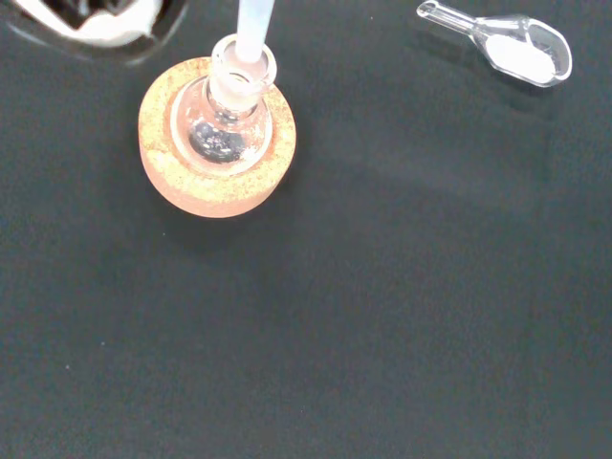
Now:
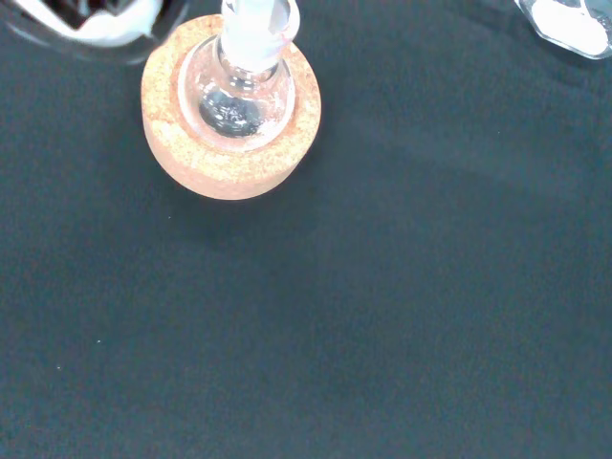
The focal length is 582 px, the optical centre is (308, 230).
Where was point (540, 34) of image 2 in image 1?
[494, 66]
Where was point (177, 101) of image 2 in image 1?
[170, 133]
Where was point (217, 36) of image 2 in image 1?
[205, 78]
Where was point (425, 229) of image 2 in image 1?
[392, 241]
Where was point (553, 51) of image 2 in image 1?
[506, 80]
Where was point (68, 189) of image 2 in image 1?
[74, 210]
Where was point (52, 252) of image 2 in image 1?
[60, 266]
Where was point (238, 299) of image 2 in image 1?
[225, 305]
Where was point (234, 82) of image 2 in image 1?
[220, 118]
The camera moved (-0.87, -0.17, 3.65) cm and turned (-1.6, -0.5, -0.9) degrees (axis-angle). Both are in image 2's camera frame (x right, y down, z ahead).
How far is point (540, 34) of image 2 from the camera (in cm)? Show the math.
Match in image 1: (494, 66)
Lens distortion: small
Corrected for the turn = (494, 66) rotated by (1.6, 0.5, 0.9) degrees = (504, 51)
Shift in x = 504 - 540 = -36 px
Pixels from centre = 504 - 308 = 196 px
Depth = (focal length * move right - pixels from centre * move ahead) / shift = (582 * (-0.87) - 196 * 3.65) / (-36) = (-506.34 - 715.4) / (-36) = -1221.74 / (-36) = 33.9 cm
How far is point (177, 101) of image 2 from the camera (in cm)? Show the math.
Match in image 1: (170, 133)
Lens distortion: small
Corrected for the turn = (170, 133) rotated by (1.6, 0.5, 0.9) degrees = (176, 114)
Shift in y = 114 - 101 = 13 px
Pixels from centre = 114 - 230 = -116 px
Depth = (focal length * move down - pixels from centre * move ahead) / shift = (582 * (-0.17) - (-116) * 3.65) / 13 = (-98.94 - (-423.4)) / 13 = 324.46 / 13 = 25.0 cm
